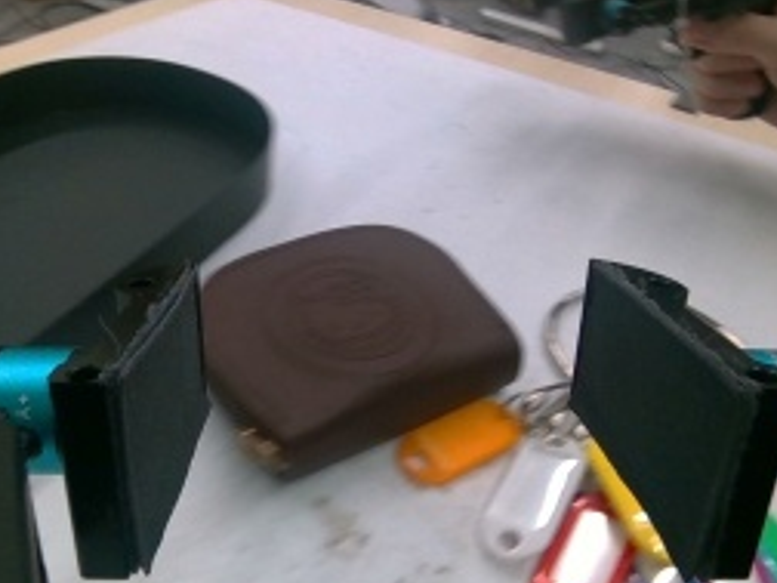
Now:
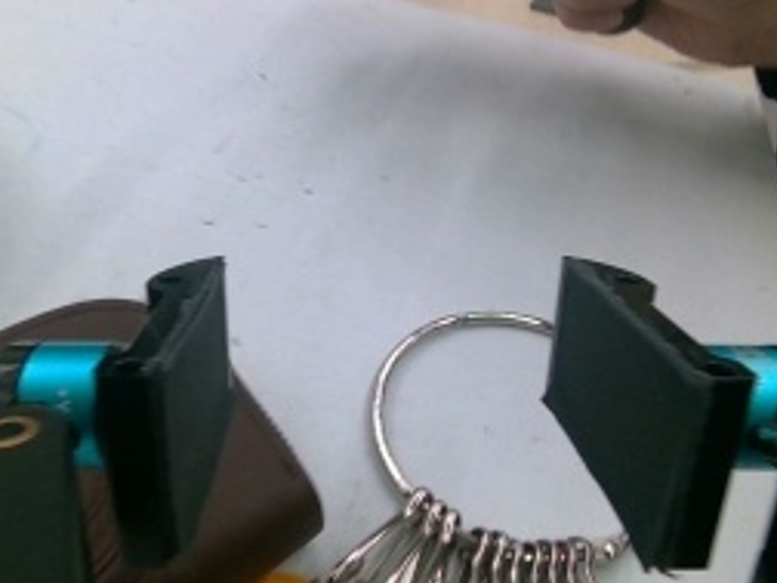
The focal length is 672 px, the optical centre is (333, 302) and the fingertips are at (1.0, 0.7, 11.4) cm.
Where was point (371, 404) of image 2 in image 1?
[544, 324]
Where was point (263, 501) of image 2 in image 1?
[481, 344]
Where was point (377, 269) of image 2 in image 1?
[547, 253]
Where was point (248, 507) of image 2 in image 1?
[468, 347]
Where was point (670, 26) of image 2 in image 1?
out of view
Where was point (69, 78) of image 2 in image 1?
[324, 112]
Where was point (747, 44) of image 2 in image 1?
out of view
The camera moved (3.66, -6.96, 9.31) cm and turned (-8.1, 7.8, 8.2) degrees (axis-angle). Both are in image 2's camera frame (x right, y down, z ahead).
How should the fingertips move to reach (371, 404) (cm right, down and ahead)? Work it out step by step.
Match in image 1: (544, 324)
Lens distortion: small
Corrected for the turn = (544, 324) rotated by (8.1, -7.8, -8.2) degrees = (443, 206)
Shift in y = 206 - 404 = -198 px
Pixels from centre = 206 - 302 = -96 px
Depth = (focal length * move down - pixels from centre * move ahead) / shift = (672 * (-6.96) - (-96) * 9.31) / (-198) = (-4677.12 - (-893.76)) / (-198) = -3783.36 / (-198) = 19.1 cm
Right of the camera = (x - centre x) * depth / focal length = (371 - 333) * 19.1 / 672 = 1.1 cm
Down from the camera = (y - centre y) * depth / focal length = (404 - 302) * 19.1 / 672 = 2.9 cm
Offset = (right, down, depth) - fingertips = (1.1, 2.9, 19.1) - (1.0, 0.7, 11.4) = (0.1, 2.2, 7.7) cm
Would closing now pinch that exact spot? no
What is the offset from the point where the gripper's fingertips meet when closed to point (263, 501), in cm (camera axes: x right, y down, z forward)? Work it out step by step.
Match in image 1: (481, 344)
Lens distortion: small
Corrected for the turn = (481, 344) rotated by (8.1, -7.8, -8.2) degrees = (385, 234)
Shift in y = 234 - 501 = -267 px
Pixels from centre = 234 - 302 = -68 px
Depth = (focal length * move down - pixels from centre * move ahead) / shift = (672 * (-6.96) - (-68) * 9.31) / (-267) = (-4677.12 - (-633.08)) / (-267) = -4044.04 / (-267) = 15.1 cm
Right of the camera = (x - centre x) * depth / focal length = (263 - 333) * 15.1 / 672 = -1.6 cm
Down from the camera = (y - centre y) * depth / focal length = (501 - 302) * 15.1 / 672 = 4.5 cm
Offset = (right, down, depth) - fingertips = (-1.6, 4.5, 15.1) - (1.0, 0.7, 11.4) = (-2.6, 3.8, 3.7) cm
Would closing now pinch that exact spot? no
